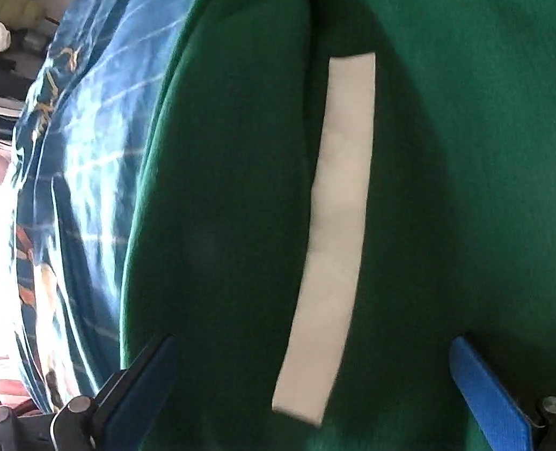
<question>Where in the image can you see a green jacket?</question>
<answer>525,196</answer>
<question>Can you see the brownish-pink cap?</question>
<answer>no</answer>
